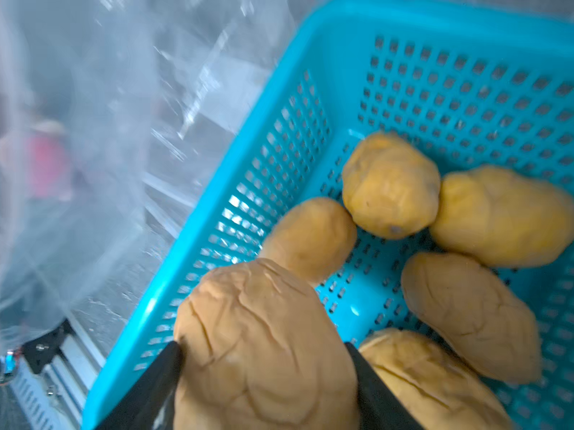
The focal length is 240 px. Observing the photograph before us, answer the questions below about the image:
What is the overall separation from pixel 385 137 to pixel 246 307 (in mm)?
167

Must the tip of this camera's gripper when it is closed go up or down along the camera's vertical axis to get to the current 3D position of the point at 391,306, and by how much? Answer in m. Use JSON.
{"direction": "down", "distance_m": 0.023}

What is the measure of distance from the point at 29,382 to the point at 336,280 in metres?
0.422

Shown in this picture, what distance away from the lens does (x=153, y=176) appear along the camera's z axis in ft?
1.010

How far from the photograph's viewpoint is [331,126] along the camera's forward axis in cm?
24.1

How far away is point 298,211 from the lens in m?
0.201

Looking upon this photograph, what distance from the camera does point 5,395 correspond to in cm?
29.2

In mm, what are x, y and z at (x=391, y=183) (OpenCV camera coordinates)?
(68, -19, 168)

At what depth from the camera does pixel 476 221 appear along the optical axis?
0.550 ft

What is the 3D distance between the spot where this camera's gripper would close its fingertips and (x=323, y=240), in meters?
0.108

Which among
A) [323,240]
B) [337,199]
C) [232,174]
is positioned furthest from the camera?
[337,199]

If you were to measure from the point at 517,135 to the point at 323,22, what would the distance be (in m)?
0.149

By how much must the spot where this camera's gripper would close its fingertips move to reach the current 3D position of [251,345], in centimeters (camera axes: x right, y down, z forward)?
(-0.3, -1.2, -1.8)

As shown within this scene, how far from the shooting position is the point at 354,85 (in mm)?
208

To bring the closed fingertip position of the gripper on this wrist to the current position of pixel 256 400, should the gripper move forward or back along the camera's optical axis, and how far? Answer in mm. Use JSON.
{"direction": "back", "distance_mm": 24}

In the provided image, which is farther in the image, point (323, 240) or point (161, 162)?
point (161, 162)

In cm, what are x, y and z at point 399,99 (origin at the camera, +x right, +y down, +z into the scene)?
(8.8, -8.6, 20.1)

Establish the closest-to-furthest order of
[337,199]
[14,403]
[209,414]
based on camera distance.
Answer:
[209,414] < [337,199] < [14,403]

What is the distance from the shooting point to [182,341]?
0.082 metres

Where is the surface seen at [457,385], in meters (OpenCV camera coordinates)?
(0.103, 0.097, 0.157)

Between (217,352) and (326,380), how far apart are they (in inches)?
1.37

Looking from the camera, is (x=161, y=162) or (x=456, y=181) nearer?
(x=456, y=181)

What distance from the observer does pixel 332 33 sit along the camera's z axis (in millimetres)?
175

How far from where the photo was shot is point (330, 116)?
231 mm

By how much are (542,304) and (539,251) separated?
5.9 cm

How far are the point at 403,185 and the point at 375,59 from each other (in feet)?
0.308

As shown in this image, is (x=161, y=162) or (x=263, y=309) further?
(x=161, y=162)
